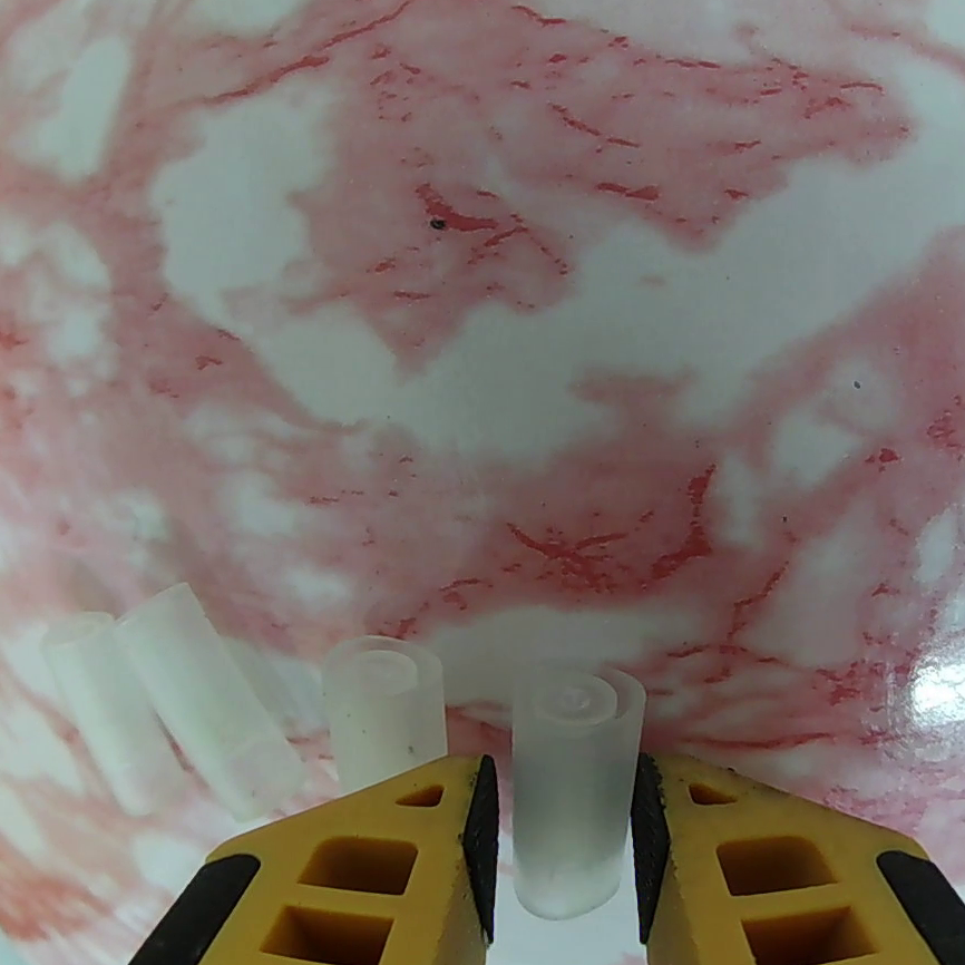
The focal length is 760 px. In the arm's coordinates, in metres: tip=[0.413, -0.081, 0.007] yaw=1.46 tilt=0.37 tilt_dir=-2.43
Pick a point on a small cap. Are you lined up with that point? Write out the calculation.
Small cap: at (106, 701)
Spot straight below the gripper: (522, 759)
Error right in the image ≈ -0.075 m
Error up in the image ≈ -0.008 m, ignoring height (the point only appears above the landing spot because of the viewpoint)
Image right, in the arm's axes = (cos(yaw), sin(yaw)) = (cos(1.46), sin(1.46)) = (0.111, 0.994)
Image up, in the arm's axes = (-sin(yaw), cos(yaw)) = (-0.994, 0.111)
Move = error right · image right + error up · image up = -0.075 · (0.111, 0.994) + (-0.008) · (-0.994, 0.111) = (0.000, -0.075) m
New position = tip + move = (0.413, -0.081) + (0.000, -0.075) = (0.413, -0.156) m
Distance to move = √(0.000² + (-0.075)²) = 0.075 m
Lined up (within 0.02 m)? 0.075 ≥ 0.02, so no
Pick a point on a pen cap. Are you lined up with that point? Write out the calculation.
Pen cap: at (576, 721)
Spot straight below the gripper: (522, 759)
Error right in the image ≈ 0.009 m
Error up in the image ≈ 0.014 m
Image right, in the arm's axes = (cos(yaw), sin(yaw)) = (cos(1.46), sin(1.46)) = (0.111, 0.994)
Image up, in the arm's axes = (-sin(yaw), cos(yaw)) = (-0.994, 0.111)
Move = error right · image right + error up · image up = 0.009 · (0.111, 0.994) + 0.014 · (-0.994, 0.111) = (-0.013, 0.010) m
New position = tip + move = (0.413, -0.081) + (-0.013, 0.010) = (0.400, -0.071) m
Distance to move = √((-0.013)² + 0.010²) = 0.016 m
Lined up (within 0.02 m)? 0.016 < 0.02, so yes
